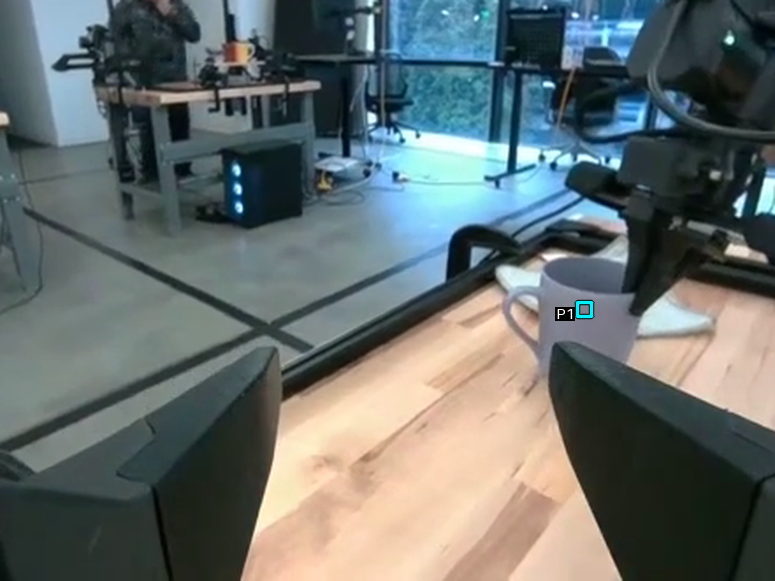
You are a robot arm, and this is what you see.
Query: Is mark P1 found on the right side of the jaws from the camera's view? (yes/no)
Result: Yes
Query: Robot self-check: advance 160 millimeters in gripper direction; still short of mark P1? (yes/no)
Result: Yes
